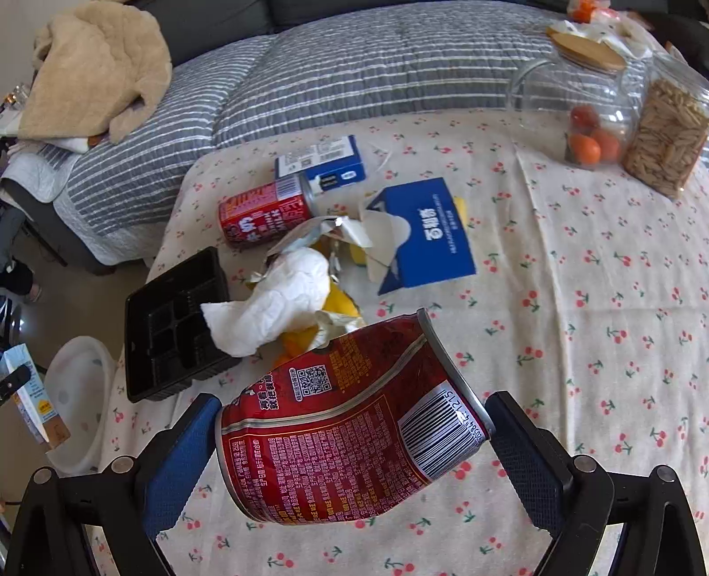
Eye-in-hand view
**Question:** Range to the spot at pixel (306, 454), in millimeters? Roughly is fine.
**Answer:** about 87 millimetres

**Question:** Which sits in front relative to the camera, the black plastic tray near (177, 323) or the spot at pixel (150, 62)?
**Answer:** the black plastic tray near (177, 323)

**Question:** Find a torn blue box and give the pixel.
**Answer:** (426, 235)

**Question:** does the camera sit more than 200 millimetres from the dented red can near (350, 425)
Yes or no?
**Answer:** no

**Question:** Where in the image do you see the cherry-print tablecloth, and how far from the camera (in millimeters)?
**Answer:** (575, 310), 205 millimetres

